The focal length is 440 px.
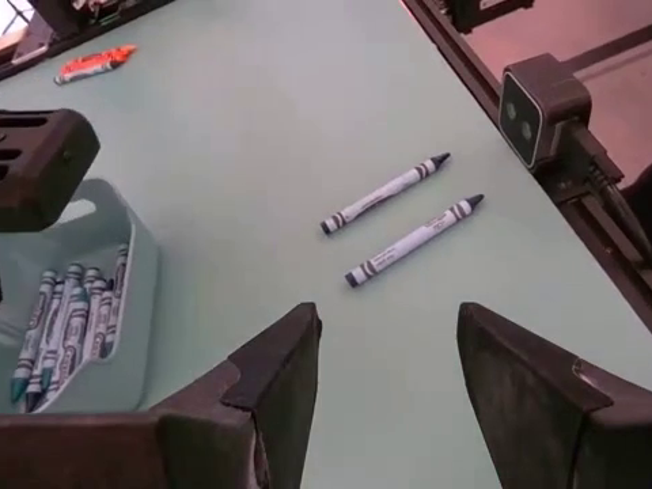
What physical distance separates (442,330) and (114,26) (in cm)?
57.3

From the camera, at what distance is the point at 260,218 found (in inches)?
12.26

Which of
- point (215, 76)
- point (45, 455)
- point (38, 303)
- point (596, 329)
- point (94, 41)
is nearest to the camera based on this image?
point (45, 455)

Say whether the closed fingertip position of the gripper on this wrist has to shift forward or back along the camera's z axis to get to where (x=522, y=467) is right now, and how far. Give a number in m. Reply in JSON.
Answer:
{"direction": "back", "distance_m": 0.035}

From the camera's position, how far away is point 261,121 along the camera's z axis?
0.374m

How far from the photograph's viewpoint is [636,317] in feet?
0.628

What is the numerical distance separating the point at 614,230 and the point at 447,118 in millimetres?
137

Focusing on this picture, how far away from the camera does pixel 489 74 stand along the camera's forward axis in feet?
1.069

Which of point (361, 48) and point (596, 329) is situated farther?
point (361, 48)

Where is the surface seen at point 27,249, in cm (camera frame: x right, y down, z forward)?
(-20.3, 0.3, 30.8)

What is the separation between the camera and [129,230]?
12.30 inches

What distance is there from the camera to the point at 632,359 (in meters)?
0.182

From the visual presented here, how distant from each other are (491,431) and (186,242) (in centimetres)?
27.1

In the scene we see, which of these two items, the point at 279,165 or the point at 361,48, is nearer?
the point at 279,165

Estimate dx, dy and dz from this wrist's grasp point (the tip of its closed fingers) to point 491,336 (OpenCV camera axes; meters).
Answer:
(0.017, -0.002, -0.025)

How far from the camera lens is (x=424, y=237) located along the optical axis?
0.838ft

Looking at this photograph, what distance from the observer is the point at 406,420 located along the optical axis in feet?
0.660

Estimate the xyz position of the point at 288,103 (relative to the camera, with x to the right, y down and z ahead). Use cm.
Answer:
(-3.1, -11.9, 37.6)

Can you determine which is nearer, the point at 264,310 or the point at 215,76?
the point at 264,310

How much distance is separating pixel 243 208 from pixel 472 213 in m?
0.160

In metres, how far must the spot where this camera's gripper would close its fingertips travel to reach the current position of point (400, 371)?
0.117

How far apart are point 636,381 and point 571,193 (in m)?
0.107

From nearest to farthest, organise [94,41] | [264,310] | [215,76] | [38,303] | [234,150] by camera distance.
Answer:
[264,310] < [38,303] < [234,150] < [215,76] < [94,41]

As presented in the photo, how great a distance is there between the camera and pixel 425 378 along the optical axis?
210 millimetres

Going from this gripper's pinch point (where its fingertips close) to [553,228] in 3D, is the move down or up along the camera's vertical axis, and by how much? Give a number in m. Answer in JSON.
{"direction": "up", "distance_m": 0.029}

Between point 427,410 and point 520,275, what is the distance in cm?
8.6

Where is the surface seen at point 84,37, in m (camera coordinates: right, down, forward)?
(-0.298, -0.256, 0.557)
